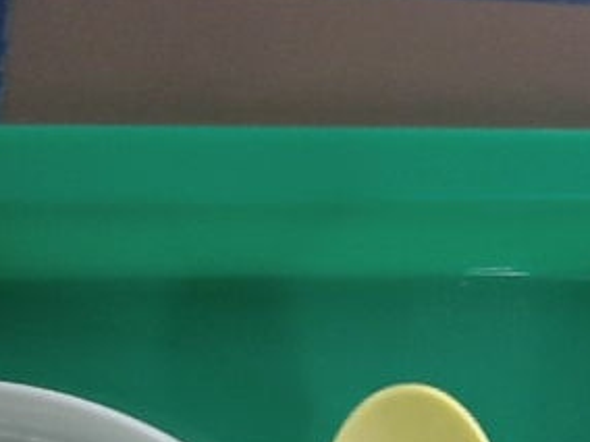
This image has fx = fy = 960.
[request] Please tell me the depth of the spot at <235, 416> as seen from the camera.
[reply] 20.4 cm
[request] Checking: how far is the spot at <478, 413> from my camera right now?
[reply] 20.5 cm
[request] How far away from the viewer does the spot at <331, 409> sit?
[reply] 20.5 cm
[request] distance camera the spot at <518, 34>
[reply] 22.2 cm
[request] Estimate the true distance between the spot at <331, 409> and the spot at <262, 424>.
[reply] 1.5 cm
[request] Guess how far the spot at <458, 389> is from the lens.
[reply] 20.5 cm
